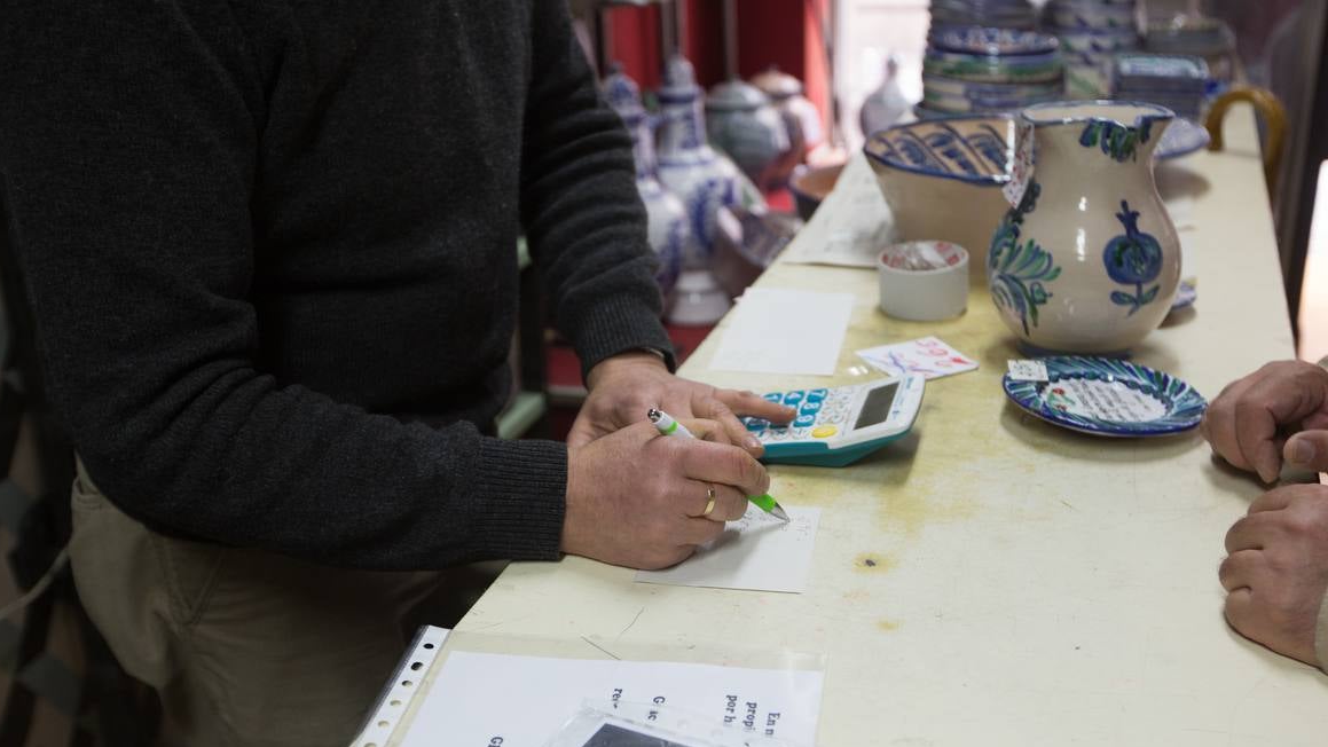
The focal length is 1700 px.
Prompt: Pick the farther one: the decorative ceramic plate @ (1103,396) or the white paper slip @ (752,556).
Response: I think the decorative ceramic plate.

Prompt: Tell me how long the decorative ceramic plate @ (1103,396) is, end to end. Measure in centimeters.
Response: Probably 16.4 cm.

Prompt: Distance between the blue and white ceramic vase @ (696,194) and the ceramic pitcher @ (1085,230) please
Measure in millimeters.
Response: Somewhere around 1126 mm.

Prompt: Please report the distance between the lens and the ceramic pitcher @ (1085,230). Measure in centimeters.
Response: 139.3 cm.

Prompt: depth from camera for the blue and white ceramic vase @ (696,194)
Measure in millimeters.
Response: 2439 mm.

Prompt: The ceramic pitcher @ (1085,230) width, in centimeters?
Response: Somewhere near 20.8 cm.

